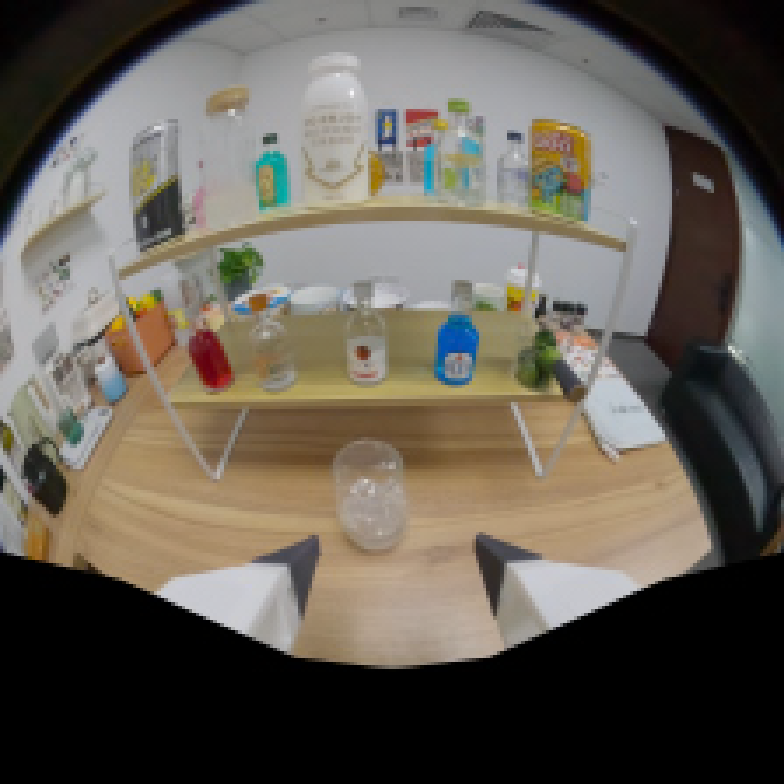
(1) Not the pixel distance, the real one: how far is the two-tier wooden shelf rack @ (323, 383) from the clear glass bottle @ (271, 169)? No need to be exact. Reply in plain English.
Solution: About 247 mm, straight-line.
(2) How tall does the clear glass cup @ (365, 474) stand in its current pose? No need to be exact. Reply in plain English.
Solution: I'd say 132 mm.
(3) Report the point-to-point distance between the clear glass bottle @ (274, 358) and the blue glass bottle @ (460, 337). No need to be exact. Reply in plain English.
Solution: Just about 171 mm.
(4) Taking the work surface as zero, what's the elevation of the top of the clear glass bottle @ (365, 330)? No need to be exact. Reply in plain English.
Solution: Its top is 228 mm up.
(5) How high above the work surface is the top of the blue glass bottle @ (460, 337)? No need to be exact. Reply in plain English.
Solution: It reaches 248 mm.
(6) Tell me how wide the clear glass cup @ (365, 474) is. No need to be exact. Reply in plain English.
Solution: Maybe 52 mm.
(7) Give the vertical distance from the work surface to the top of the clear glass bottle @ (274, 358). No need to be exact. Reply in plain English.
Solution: Its top is 241 mm up.
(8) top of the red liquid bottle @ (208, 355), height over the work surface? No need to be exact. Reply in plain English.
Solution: Its top is 224 mm up.
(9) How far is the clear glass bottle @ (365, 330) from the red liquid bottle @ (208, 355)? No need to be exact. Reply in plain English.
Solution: 163 mm
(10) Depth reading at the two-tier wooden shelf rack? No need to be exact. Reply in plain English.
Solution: Roughly 303 mm.
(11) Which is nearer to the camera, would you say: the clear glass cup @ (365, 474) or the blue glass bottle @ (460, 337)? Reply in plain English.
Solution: The blue glass bottle sits closer.
